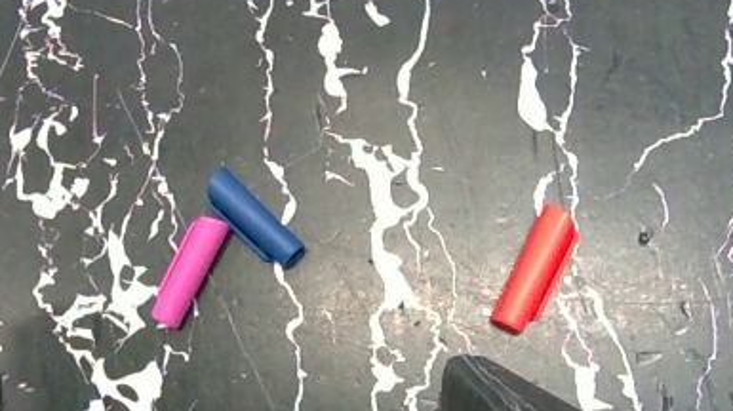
If the arm slides the red cap located at 545,259 to the left in the image, does that move it toward or away from the blue cap located at 231,200?
A: toward
B: away from
Answer: A
To keep the blue cap located at 231,200 in view, which half of the photo should you cover, the right or left?
A: left
B: right
Answer: B
If the red cap located at 545,259 and the magenta cap located at 206,238 were both pushed leftward across the camera's view, which of the magenta cap located at 206,238 or the red cap located at 545,259 would be in the lead?
A: the red cap
B: the magenta cap
Answer: B
If the camera pans steadily, which direction, left or right, makes the magenta cap located at 206,238 drop out of view soonest?
A: right
B: left
Answer: A
